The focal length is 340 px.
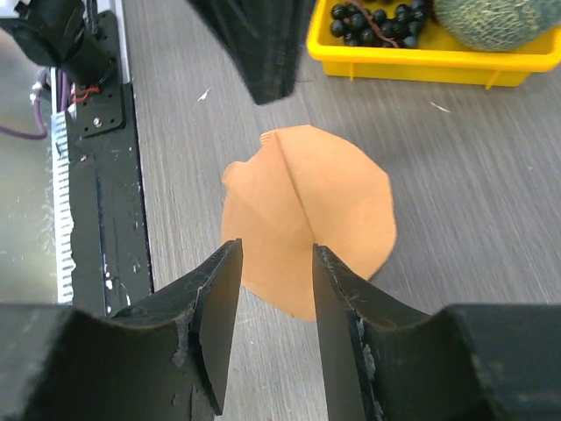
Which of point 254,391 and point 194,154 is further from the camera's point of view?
point 194,154

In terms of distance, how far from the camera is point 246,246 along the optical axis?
19.5 cm

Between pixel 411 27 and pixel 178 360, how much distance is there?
42.4cm

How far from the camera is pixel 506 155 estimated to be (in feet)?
1.19

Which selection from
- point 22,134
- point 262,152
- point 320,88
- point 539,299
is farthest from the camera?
point 22,134

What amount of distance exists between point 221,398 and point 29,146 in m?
0.54

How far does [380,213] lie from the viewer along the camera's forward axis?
0.19m

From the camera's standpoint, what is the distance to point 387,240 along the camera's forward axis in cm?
18.4

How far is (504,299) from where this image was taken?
1.089 ft

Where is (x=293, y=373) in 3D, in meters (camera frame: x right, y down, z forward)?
(0.012, 0.169, 0.354)

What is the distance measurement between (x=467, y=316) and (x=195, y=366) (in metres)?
0.06

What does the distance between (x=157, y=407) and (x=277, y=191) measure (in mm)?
142

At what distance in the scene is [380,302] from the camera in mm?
83

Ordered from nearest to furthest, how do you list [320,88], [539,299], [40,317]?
[40,317] → [539,299] → [320,88]

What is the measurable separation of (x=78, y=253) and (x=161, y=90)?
241mm

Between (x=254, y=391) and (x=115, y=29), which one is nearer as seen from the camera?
(x=254, y=391)

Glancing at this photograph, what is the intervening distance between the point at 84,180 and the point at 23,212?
10.1cm

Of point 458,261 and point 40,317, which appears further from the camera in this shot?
point 458,261

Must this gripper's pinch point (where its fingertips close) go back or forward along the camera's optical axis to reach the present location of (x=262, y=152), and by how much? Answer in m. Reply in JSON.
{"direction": "forward", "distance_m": 0.056}

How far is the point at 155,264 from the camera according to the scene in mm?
412

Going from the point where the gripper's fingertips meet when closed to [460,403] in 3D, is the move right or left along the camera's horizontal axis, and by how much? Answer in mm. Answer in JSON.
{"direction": "right", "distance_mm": 21}

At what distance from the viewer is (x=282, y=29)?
15.0 centimetres

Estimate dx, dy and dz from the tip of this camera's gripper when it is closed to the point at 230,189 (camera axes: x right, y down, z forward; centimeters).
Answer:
(-2.7, -3.0, 5.3)

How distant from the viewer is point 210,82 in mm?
456

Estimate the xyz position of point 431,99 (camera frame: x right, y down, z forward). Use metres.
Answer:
(0.172, -0.127, 0.391)

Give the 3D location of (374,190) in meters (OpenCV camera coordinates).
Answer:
(0.051, -0.011, 0.189)

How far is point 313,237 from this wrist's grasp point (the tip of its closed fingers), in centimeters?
4.3
